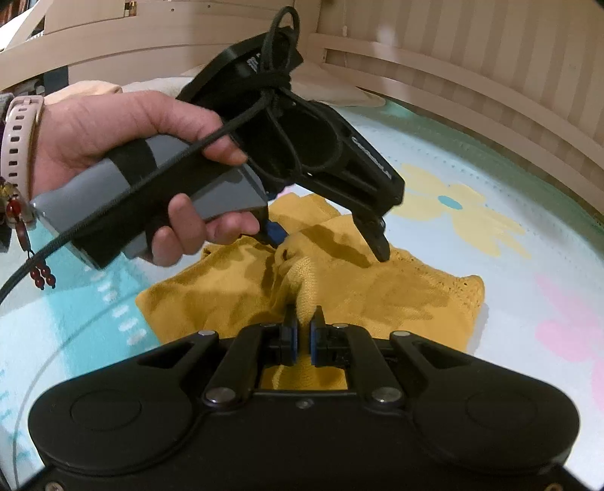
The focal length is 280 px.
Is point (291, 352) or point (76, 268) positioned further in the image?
point (76, 268)

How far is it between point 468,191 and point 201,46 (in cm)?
88.5

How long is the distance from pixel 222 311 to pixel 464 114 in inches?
40.49

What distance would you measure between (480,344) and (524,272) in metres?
0.200

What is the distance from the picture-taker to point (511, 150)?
0.754m

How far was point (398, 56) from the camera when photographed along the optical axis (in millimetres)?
838

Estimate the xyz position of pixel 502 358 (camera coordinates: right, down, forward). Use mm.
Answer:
(199, 109, 218)

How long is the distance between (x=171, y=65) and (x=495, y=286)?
96.7 cm

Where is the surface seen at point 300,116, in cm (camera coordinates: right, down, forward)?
(-0.3, -7.9, 15.5)

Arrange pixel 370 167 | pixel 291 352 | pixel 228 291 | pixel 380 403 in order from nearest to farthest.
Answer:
pixel 380 403
pixel 291 352
pixel 370 167
pixel 228 291

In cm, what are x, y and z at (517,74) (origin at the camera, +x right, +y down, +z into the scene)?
(74.9, -62.1, 63.2)

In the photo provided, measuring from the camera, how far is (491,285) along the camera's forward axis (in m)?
0.303

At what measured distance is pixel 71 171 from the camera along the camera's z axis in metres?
0.105

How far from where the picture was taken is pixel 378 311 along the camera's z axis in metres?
0.198

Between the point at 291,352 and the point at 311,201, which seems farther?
the point at 311,201

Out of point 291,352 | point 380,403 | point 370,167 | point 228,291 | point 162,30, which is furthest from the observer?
point 162,30

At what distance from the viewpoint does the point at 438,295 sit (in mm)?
207

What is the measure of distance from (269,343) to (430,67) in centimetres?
109.2

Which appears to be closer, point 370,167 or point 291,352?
point 291,352

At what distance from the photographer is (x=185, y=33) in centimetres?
62.4

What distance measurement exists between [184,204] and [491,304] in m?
0.326

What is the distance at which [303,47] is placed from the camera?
3.193 ft

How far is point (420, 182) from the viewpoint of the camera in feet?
1.621
